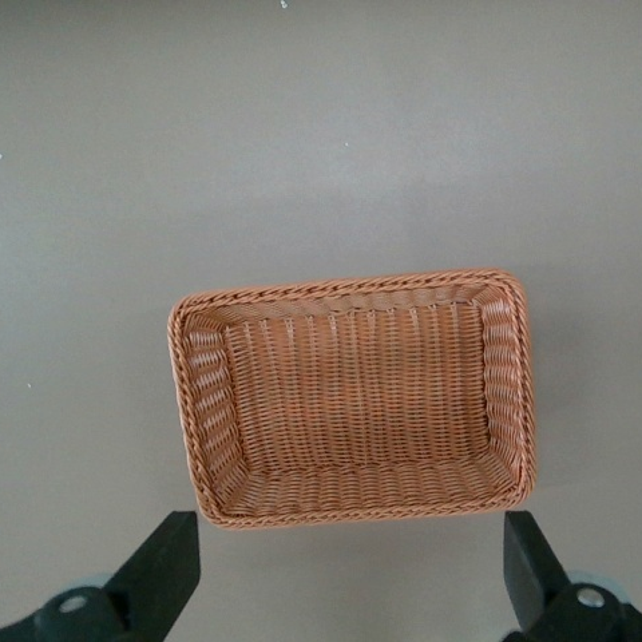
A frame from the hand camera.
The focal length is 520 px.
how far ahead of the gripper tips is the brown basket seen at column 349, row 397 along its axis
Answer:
About 397 millimetres
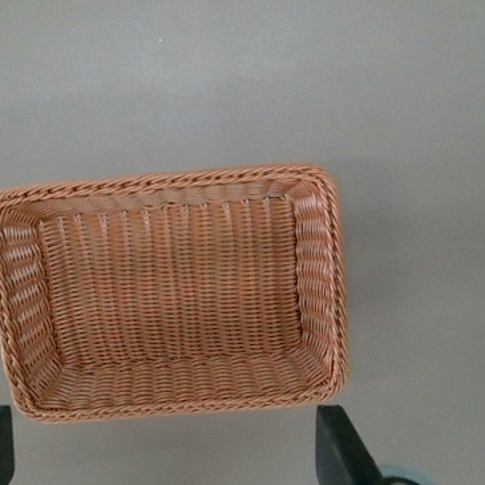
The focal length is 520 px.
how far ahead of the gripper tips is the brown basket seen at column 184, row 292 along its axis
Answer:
About 396 millimetres
